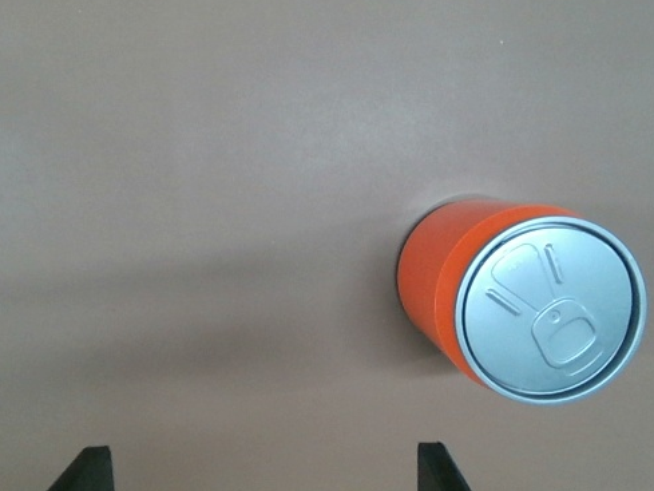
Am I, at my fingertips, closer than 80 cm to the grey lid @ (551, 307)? yes
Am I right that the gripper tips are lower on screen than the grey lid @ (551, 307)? yes
